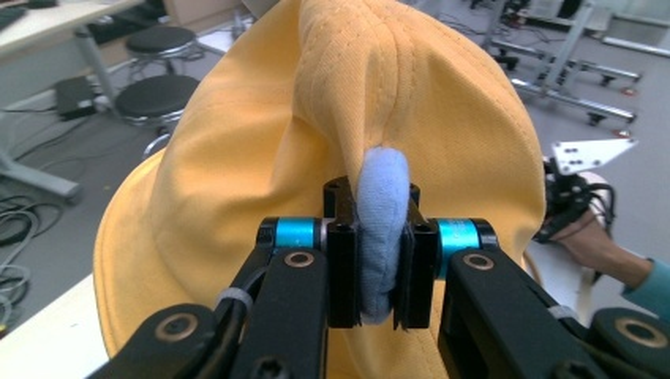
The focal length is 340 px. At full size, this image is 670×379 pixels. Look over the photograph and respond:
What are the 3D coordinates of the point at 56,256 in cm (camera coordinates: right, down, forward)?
(-101.2, 24.3, 123.3)

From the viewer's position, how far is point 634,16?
10.297ft

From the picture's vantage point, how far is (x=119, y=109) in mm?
1176

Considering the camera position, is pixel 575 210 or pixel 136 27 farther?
pixel 136 27

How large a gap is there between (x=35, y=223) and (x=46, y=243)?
0.13 meters

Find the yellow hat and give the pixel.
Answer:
[332,135]

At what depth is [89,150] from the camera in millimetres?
1657

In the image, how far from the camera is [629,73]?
226.5 cm

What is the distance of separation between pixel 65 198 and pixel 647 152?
2770 mm

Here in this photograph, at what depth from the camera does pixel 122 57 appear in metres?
2.26

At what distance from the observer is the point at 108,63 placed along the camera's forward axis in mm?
2192

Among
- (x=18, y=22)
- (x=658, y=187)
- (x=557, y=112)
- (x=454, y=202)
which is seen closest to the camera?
(x=454, y=202)

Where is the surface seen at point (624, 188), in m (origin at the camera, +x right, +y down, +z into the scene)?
(1.354, -0.004, 1.589)

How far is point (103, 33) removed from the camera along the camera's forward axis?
2084 millimetres

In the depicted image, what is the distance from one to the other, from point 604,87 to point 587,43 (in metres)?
0.82

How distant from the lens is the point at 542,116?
6.574 feet

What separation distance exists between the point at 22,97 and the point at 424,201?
1960 millimetres

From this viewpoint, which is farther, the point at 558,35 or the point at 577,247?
the point at 558,35
